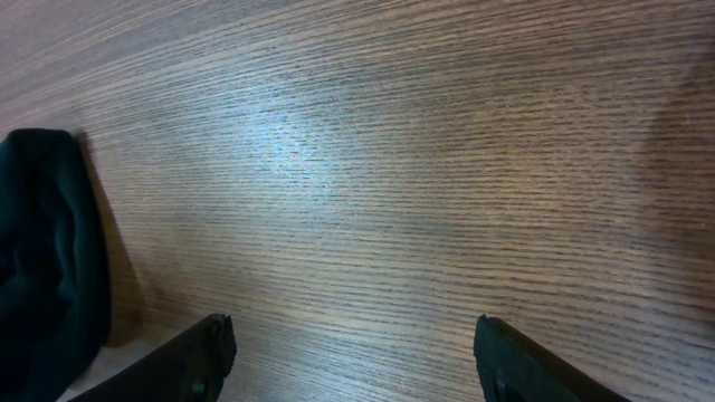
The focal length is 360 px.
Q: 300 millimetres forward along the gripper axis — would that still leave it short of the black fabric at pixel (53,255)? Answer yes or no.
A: No
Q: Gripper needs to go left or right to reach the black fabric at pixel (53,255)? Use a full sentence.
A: From the hand's current position, the black fabric at pixel (53,255) is to the left.
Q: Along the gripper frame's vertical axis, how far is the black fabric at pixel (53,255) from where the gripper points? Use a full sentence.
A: The TCP, moving up or down in the end effector's frame to center on the black fabric at pixel (53,255), needs to go 76 millimetres down.
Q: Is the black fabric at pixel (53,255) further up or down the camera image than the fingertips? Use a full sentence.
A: The black fabric at pixel (53,255) is further up in the camera image.
